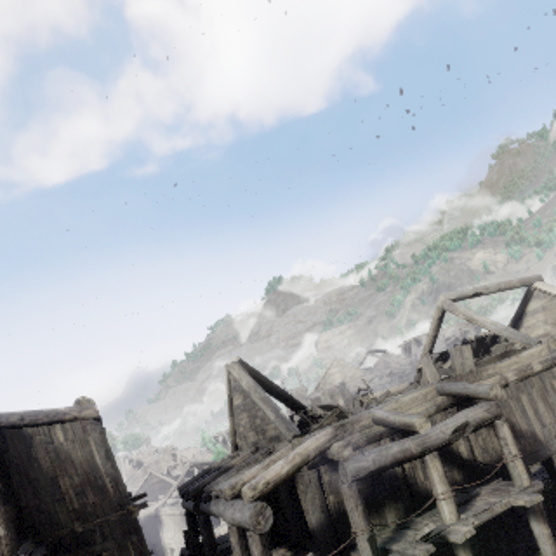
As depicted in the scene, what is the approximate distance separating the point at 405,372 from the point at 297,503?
1958 inches

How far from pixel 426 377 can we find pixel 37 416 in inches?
456

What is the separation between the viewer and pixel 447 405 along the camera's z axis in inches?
613

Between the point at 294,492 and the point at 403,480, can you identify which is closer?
the point at 403,480

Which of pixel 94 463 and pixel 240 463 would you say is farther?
pixel 240 463

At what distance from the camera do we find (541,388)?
16.8 metres

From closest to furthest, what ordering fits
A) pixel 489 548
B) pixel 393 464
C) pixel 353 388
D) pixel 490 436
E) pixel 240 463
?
pixel 393 464, pixel 489 548, pixel 490 436, pixel 240 463, pixel 353 388

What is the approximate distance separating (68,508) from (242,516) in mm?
4453

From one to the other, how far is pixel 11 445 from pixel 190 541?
10258mm

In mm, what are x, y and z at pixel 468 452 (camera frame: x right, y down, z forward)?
(5564, 5148, 15150)

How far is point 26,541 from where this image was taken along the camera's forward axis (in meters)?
12.1

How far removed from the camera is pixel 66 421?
13851 mm

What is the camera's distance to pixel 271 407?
16275mm

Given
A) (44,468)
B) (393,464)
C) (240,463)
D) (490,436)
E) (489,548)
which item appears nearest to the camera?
(393,464)

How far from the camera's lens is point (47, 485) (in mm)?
13240

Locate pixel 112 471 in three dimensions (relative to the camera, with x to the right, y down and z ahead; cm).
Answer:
(-402, 486, 1370)

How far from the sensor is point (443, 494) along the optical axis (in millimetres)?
12310

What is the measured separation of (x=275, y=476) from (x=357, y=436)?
3.56 meters

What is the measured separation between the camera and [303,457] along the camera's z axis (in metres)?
12.2

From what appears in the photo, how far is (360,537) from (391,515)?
292 cm

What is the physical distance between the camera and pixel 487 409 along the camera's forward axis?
44.0 ft

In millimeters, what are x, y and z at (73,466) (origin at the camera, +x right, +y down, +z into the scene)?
(-4845, 4639, 13530)

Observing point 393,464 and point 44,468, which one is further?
point 44,468
